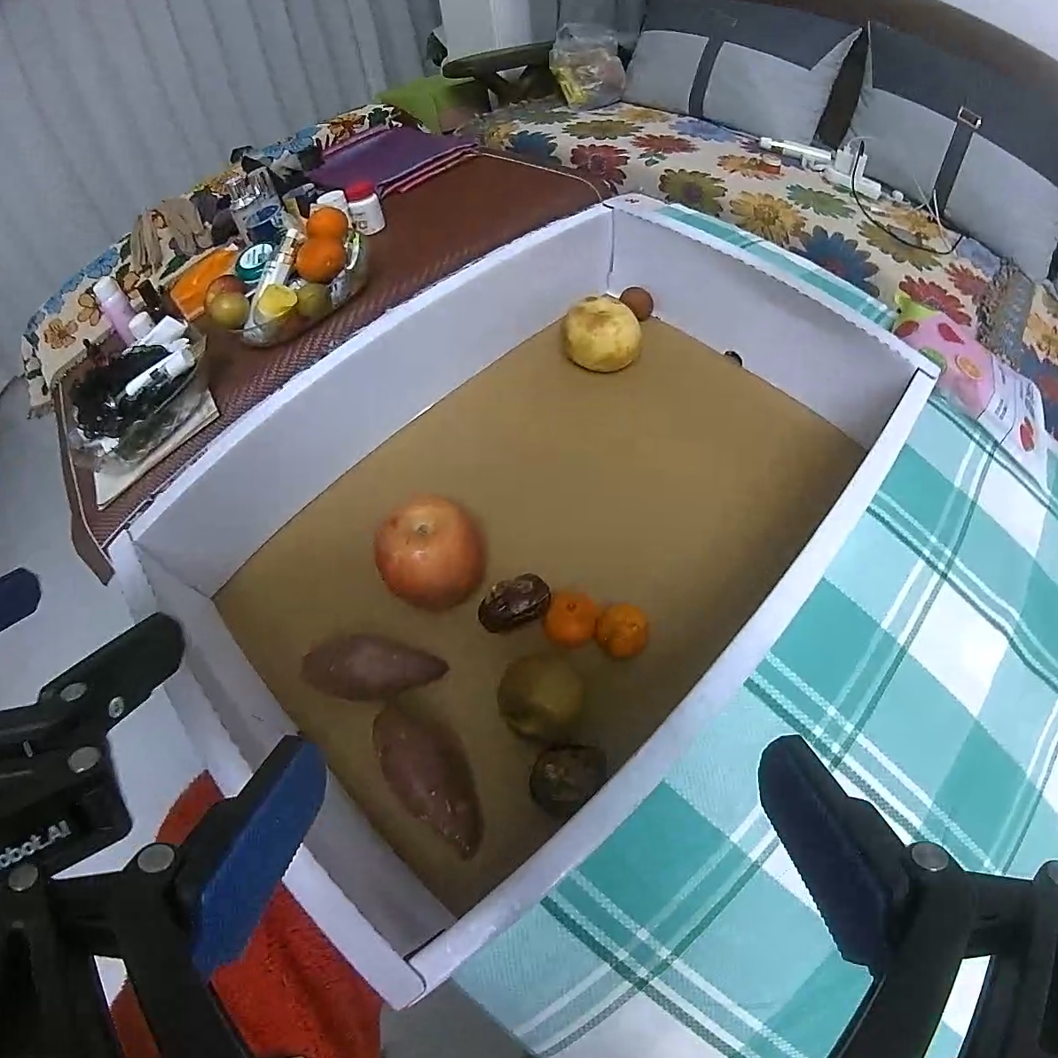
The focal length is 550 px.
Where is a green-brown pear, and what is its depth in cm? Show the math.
Location: (540, 693)
Edges: (540, 653), (540, 743)
Span in the image = 743 − 653 = 90 px
Real span ≈ 4.8 cm
Distance = focal length × real span / span in the image = 550 × 4.8 / 90 = 29.3 cm
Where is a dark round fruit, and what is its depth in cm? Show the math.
Location: (567, 778)
Edges: (536, 803), (594, 746)
Span in the image = √((594 − 536)² + (803 − 746)²) = 81 px
Real span ≈ 4.4 cm
Distance = focal length × real span / span in the image = 550 × 4.4 / 81 = 29.9 cm
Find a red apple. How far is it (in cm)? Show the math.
Location: (429, 552)
Edges: (407, 505), (457, 605)
Span in the image = √((457 − 407)² + (605 − 505)²) = 112 px
Real span ≈ 6.7 cm
Distance = focal length × real span / span in the image = 550 × 6.7 / 112 = 32.9 cm
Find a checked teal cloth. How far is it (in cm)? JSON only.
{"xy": [1001, 687], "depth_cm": 29.2}
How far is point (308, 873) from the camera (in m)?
0.192
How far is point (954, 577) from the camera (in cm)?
33.3
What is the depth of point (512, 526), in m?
0.369
